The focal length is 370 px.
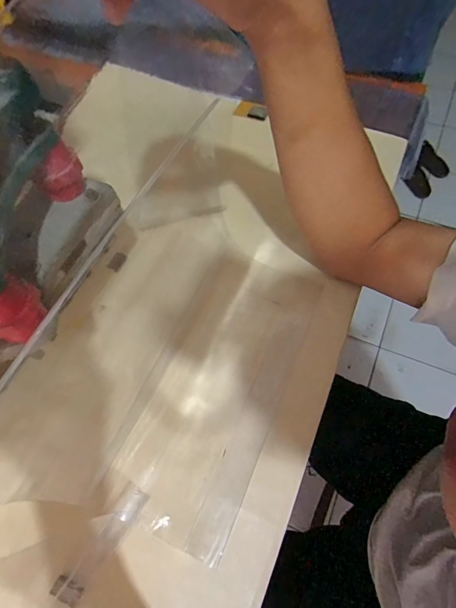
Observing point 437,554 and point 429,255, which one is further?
point 437,554

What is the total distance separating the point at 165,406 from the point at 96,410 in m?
0.07

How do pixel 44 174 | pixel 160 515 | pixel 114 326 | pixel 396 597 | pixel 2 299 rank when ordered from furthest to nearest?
pixel 396 597
pixel 114 326
pixel 160 515
pixel 44 174
pixel 2 299

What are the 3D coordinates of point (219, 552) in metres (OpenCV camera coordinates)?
(-0.007, 0.195, 0.286)

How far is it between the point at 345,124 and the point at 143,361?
267 millimetres

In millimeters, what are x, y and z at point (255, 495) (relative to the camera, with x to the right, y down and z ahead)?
(23, 160, 306)

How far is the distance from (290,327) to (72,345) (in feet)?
0.73

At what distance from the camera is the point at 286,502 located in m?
0.30

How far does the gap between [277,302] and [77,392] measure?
0.717 feet

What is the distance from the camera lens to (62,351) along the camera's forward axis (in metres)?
0.36

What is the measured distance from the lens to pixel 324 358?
1.182 feet

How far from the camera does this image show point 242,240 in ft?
1.41

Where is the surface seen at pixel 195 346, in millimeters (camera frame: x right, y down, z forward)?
(-33, 42, 368)

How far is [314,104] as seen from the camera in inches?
9.85

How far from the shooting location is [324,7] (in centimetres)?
20.8

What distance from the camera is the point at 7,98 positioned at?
21.5cm

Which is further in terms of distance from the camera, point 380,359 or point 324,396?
point 380,359

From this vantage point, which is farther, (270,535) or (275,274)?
(275,274)

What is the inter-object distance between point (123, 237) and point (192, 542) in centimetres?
31.8

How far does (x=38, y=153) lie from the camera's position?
0.26m

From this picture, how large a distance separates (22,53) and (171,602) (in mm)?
699

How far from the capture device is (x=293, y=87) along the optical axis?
242 mm

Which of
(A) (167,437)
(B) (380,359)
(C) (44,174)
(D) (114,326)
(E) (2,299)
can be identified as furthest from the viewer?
(B) (380,359)
